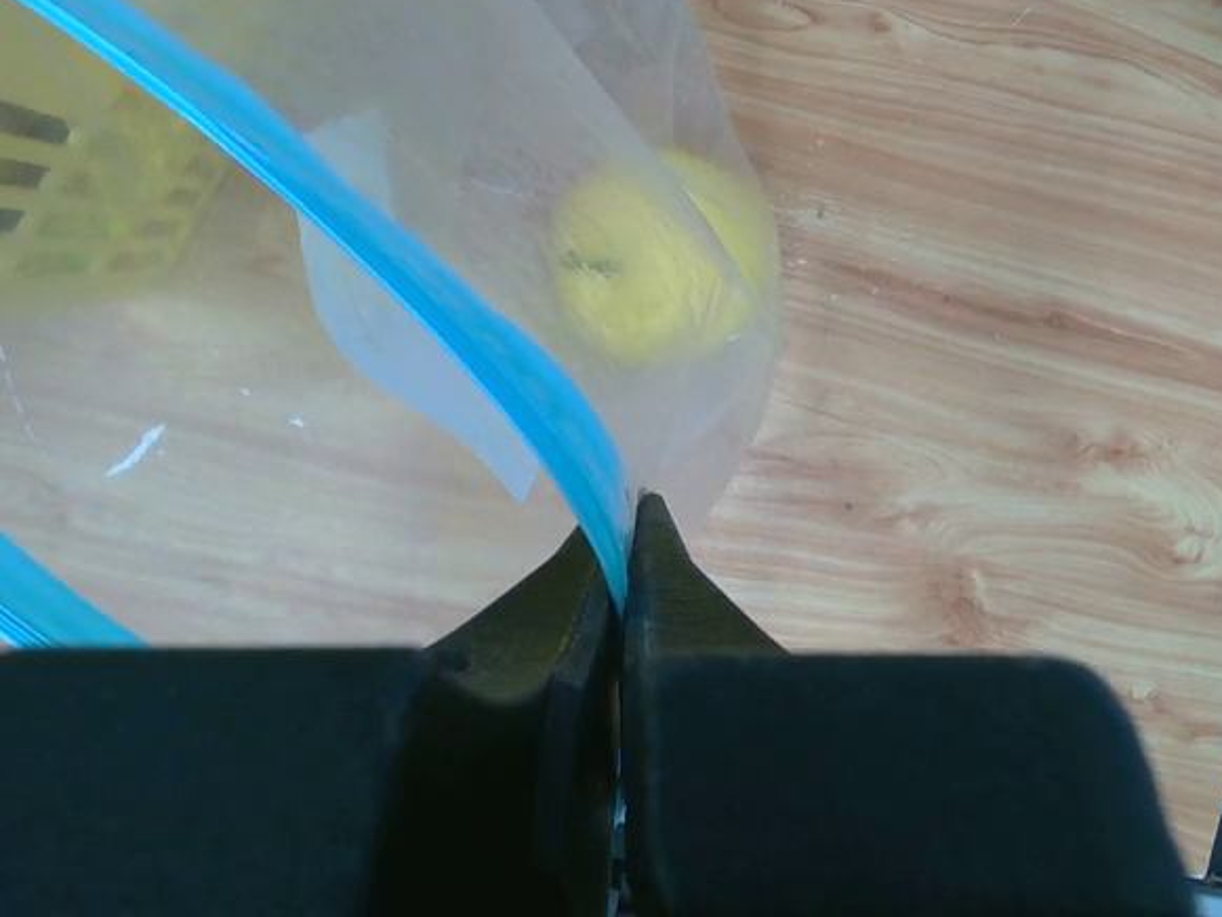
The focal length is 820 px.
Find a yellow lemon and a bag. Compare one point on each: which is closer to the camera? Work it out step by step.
Yellow lemon: at (642, 287), depth ~ 24.6 cm
Bag: at (324, 423), depth ~ 36.5 cm
Depths: 24.6 < 36.5
Answer: yellow lemon
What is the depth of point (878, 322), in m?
0.379
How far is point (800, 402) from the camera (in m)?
0.380
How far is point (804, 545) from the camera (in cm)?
38.5
